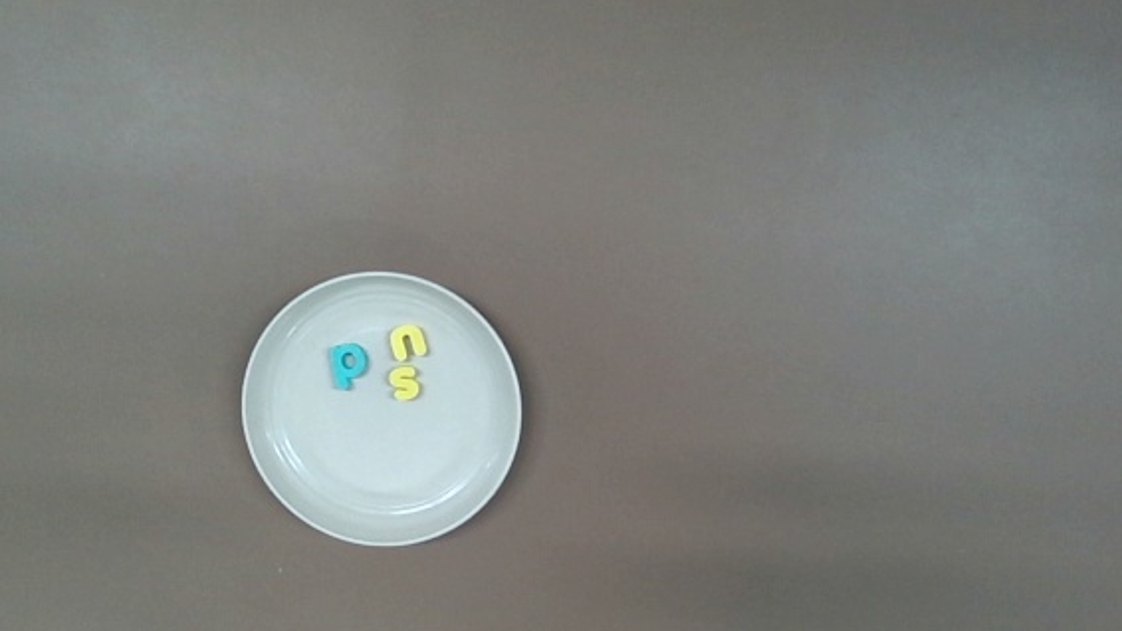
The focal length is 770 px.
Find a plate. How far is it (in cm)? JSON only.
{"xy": [379, 393], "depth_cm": 56.2}
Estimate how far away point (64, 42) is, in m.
0.526
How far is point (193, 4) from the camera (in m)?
0.520
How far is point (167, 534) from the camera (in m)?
0.595
